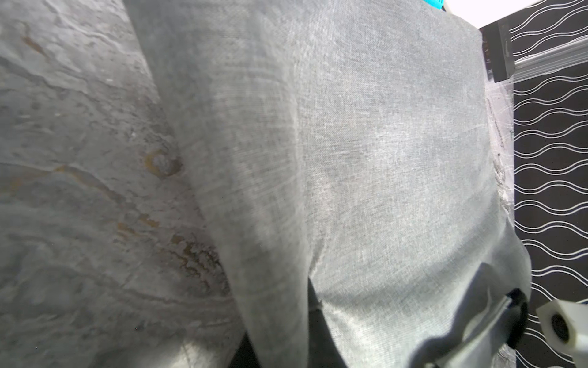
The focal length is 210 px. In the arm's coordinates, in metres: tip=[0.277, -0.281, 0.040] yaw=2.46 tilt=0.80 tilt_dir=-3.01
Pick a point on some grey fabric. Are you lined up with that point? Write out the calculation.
Grey fabric: at (323, 101)
Spot straight below the gripper: (262, 274)
Offset right in the image ≈ 0.007 m
Offset up in the image ≈ 0.082 m
Image right, in the arm's axes = (cos(yaw), sin(yaw)) = (cos(2.46), sin(2.46)) = (-0.777, 0.630)
Image up, in the arm's axes = (-sin(yaw), cos(yaw)) = (-0.630, -0.777)
Move = offset right × image right + offset up × image up = 0.007 × (-0.777, 0.630) + 0.082 × (-0.630, -0.777) = (-0.057, -0.059) m
Goal = tip + move = (0.277, -0.281) + (-0.057, -0.059) = (0.220, -0.340) m
Distance to move = √((-0.057)² + (-0.059)²) = 0.082 m
Lined up (within 0.02 m)? 0.082 ≥ 0.02, so no
